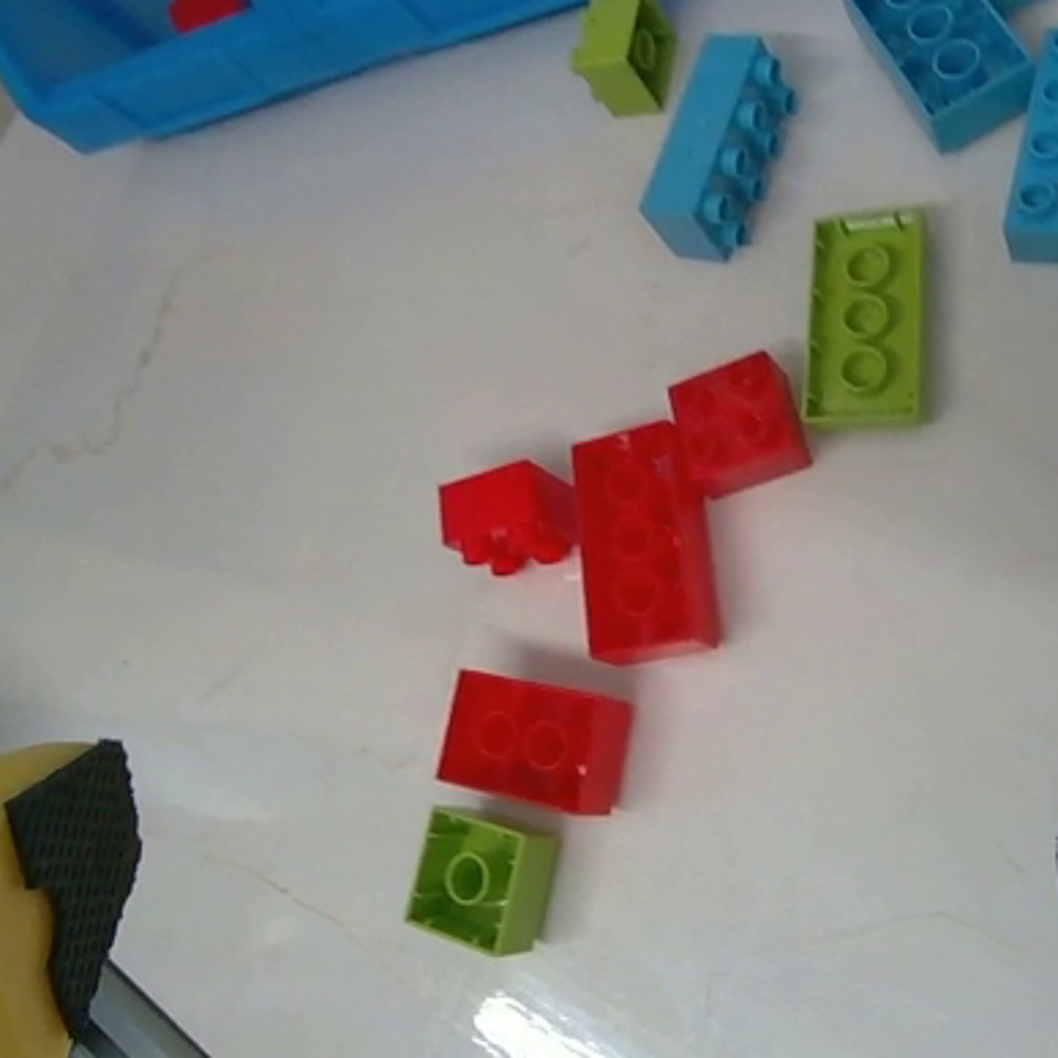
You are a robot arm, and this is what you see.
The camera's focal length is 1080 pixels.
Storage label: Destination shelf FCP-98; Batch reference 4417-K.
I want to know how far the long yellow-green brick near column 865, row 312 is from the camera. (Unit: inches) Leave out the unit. 12.1
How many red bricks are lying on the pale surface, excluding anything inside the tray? Four red bricks.
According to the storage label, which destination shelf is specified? The specified destination shelf is FCP-98.
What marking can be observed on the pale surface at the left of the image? Thin, irregular brownish lines resembling veins run across the surface.
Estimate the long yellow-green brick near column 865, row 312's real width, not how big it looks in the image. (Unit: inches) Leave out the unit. 1.3
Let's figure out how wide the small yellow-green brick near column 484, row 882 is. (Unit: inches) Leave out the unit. 1.5
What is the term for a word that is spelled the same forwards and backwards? Such a word is called a palindrome.
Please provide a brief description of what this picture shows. The picture shows red, blue and yellow-green plastic building bricks scattered on a pale surface, with part of a blue tray at the top and part of a yellow and black gripper at the lower left.
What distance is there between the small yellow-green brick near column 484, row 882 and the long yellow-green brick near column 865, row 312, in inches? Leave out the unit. 7.6
